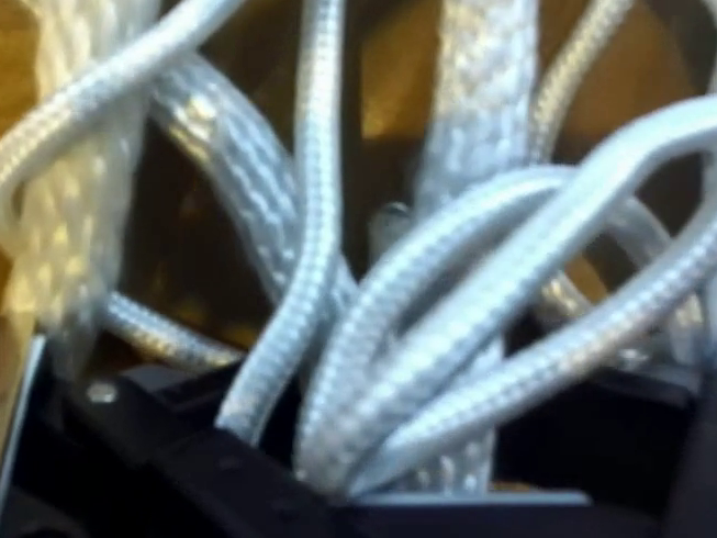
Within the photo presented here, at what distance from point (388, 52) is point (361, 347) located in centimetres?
5.5

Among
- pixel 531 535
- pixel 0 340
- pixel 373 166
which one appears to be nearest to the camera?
pixel 531 535

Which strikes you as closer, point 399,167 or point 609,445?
point 609,445

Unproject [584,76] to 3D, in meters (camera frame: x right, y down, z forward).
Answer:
(0.038, -0.033, 0.144)

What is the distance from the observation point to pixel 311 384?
0.114 metres

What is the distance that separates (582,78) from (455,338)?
0.059m

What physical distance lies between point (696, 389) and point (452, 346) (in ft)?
0.123

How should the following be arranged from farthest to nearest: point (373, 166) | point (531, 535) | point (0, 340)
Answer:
point (373, 166) > point (0, 340) > point (531, 535)

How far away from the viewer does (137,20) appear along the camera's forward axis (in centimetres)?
12.1

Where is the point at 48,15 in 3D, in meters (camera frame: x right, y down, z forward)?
(-0.048, -0.040, 0.119)

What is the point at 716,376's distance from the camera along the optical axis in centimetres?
12.4

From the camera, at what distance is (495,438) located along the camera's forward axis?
0.129 metres

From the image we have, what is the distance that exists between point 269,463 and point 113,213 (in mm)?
50

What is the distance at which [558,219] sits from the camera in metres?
0.115

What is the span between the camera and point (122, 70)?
117 mm

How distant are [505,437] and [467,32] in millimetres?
64

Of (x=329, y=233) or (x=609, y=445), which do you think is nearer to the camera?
(x=609, y=445)

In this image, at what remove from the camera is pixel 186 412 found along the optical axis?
4.45 inches

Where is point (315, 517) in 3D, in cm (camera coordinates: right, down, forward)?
(-0.5, 2.6, 8.7)

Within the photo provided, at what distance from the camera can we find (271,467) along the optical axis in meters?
0.097

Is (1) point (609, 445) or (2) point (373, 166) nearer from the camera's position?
(1) point (609, 445)

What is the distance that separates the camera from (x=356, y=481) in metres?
0.098

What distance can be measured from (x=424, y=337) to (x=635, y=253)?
48mm
